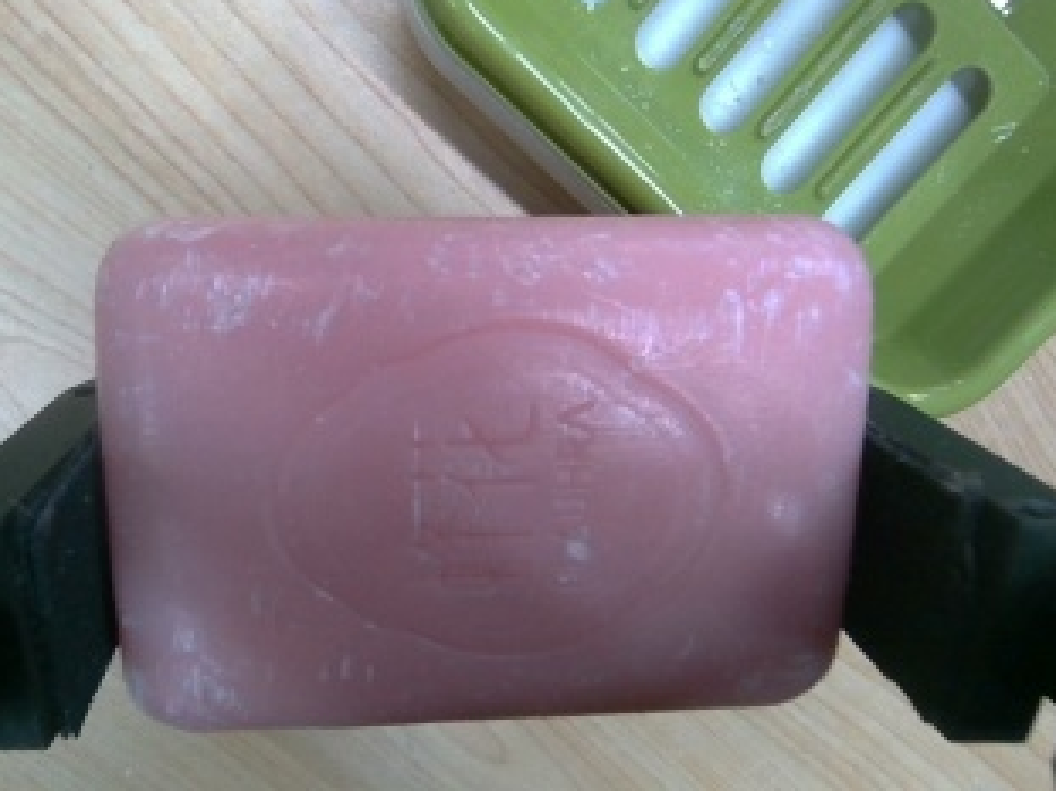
| the green soap dish z distance from camera | 14.5 centimetres |
| the pink soap bar major axis length | 7.2 centimetres |
| the pink soap bar - width | 4.7 centimetres |
